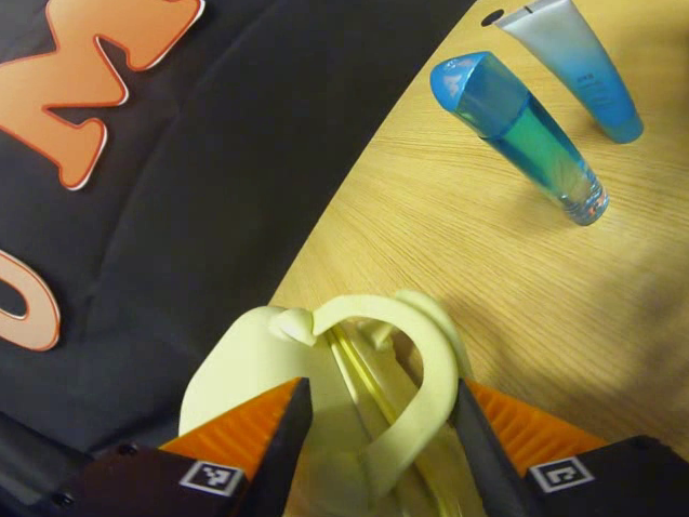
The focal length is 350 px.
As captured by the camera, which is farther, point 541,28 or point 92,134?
point 92,134

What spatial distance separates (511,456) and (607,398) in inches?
4.39

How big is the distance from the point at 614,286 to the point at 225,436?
0.215 m

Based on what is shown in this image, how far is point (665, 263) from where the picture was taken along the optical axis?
0.131 m

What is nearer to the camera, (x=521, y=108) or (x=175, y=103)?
(x=521, y=108)

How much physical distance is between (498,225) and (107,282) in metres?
0.605

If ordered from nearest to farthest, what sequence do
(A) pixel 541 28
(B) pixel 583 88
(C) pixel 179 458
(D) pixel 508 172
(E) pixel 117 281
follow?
(C) pixel 179 458 < (A) pixel 541 28 < (B) pixel 583 88 < (D) pixel 508 172 < (E) pixel 117 281

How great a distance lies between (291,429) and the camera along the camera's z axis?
112mm

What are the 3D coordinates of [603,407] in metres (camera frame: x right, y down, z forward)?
(0.136, 0.097, 0.131)

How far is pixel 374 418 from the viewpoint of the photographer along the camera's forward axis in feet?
0.500

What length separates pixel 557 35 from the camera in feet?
0.379

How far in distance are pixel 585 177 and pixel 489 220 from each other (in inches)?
4.84

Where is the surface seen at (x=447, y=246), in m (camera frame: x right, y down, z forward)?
(0.097, -0.013, 0.313)

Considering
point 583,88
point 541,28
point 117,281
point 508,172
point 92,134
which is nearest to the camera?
point 541,28

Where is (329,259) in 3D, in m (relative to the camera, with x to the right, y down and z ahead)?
(-0.023, 0.001, 0.519)

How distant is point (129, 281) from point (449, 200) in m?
0.536

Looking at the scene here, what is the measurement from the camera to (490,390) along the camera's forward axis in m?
0.120

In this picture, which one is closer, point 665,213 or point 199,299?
point 665,213

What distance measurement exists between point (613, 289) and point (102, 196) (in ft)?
2.090

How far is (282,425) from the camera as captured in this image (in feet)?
0.349

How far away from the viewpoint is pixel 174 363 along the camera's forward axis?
625 mm

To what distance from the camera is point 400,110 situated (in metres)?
0.552

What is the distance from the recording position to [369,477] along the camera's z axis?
0.362ft
